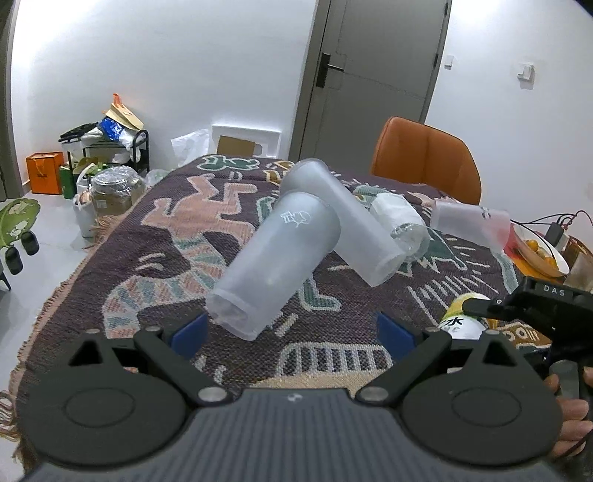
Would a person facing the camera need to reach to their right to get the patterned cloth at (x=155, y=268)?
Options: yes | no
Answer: yes
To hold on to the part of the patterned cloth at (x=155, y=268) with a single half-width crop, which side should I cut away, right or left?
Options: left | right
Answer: right
